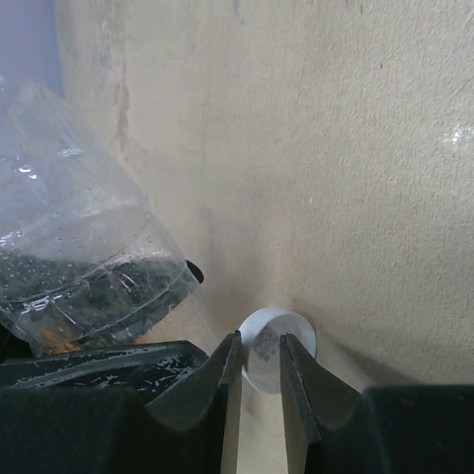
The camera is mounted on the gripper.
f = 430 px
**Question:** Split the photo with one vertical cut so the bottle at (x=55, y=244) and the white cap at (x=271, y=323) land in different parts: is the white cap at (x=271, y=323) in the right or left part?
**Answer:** right

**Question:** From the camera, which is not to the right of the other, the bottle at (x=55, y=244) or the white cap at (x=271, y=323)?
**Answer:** the bottle

